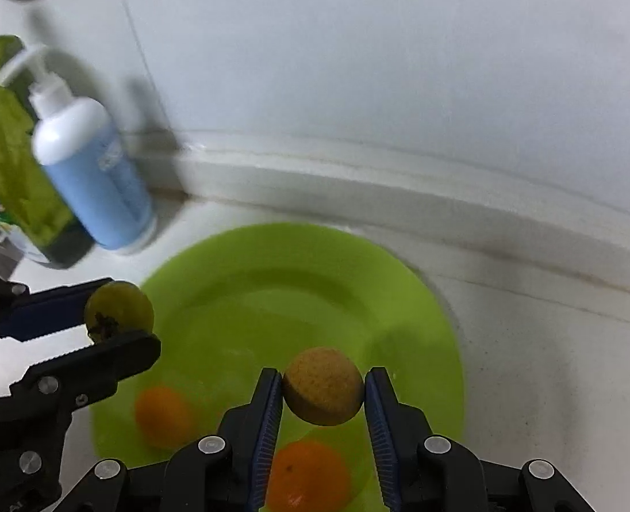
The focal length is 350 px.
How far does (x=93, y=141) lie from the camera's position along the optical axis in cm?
19.3

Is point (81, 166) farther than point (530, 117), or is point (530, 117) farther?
point (81, 166)

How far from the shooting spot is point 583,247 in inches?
7.79

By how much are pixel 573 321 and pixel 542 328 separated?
3.0cm

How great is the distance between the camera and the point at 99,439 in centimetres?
16.2

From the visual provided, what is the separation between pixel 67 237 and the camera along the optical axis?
258 mm

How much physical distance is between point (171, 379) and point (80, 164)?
0.153 meters

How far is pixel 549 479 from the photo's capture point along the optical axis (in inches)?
2.14

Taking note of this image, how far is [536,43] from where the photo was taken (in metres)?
0.131

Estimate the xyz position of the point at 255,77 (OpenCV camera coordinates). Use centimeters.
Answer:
(-3.9, -11.7, 21.0)

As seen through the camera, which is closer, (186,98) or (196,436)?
(196,436)

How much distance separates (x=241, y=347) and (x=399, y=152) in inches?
6.28

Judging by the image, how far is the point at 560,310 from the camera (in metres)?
0.205

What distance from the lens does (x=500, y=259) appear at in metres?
0.235

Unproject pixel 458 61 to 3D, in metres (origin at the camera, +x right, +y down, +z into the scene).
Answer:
(0.076, -0.106, 0.159)

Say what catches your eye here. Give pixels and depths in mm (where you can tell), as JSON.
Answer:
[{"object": "round tan fruit", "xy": [324, 385], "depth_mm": 110}, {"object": "plate", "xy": [376, 278], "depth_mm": 215}, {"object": "green dish-soap bottle", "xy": [2, 140]}, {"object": "tomato", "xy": [120, 310], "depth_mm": 119}]

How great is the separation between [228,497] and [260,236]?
192 millimetres

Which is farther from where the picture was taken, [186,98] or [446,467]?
[186,98]
